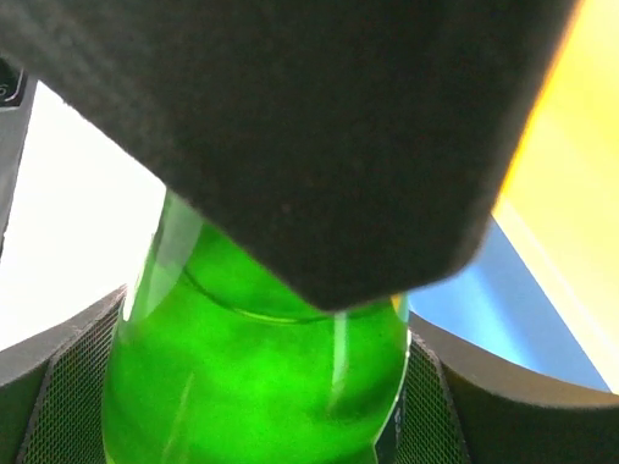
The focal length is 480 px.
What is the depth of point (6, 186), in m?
0.36
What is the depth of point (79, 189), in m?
0.36
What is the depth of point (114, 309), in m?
0.12
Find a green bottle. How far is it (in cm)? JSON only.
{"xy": [249, 401], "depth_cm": 7.9}
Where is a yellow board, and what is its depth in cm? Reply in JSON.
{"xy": [570, 202], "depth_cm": 18.9}
